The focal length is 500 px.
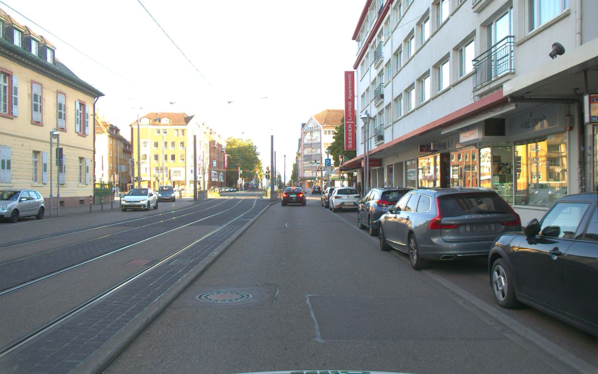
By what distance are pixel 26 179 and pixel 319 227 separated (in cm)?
2131

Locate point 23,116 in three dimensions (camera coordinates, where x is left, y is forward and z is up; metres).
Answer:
(17.14, 30.72, 3.91)

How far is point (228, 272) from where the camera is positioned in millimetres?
9077

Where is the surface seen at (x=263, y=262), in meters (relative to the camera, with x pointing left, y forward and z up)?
(0.84, 10.31, -1.54)

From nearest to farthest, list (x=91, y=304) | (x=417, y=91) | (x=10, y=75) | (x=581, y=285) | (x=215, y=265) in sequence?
(x=581, y=285) < (x=91, y=304) < (x=215, y=265) < (x=417, y=91) < (x=10, y=75)

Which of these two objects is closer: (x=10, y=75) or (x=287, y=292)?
(x=287, y=292)

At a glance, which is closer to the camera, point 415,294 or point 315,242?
point 415,294

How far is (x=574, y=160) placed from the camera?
12.0m

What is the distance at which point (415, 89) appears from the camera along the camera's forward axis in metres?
26.9

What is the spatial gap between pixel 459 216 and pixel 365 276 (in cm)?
191

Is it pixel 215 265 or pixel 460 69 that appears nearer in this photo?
pixel 215 265

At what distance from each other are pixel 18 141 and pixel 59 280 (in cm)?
2619

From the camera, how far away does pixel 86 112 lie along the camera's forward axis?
132 ft

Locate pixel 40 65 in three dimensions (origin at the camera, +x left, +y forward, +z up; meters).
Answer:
(16.57, 31.66, 7.08)

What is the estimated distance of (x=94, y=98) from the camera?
1639 inches

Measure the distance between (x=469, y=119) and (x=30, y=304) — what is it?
12.7m

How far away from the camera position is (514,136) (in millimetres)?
14695

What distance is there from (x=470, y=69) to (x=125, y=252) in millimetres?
15652

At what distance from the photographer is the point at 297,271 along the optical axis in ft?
30.3

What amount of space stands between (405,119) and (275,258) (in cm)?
2035

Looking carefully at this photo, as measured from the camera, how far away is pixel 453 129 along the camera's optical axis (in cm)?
1647

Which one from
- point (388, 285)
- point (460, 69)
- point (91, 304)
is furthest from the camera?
point (460, 69)

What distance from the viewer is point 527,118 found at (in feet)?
45.5
